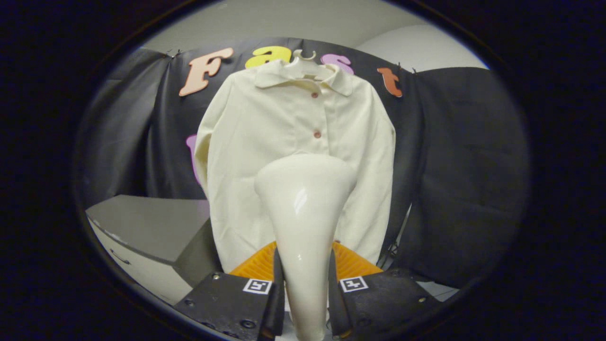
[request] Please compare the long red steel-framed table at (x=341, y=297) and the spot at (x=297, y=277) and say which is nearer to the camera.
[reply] There isn't a long red steel-framed table in this view.
[request] Under 400 millimetres from the camera, the shirt at (x=278, y=130)?
[reply] Yes
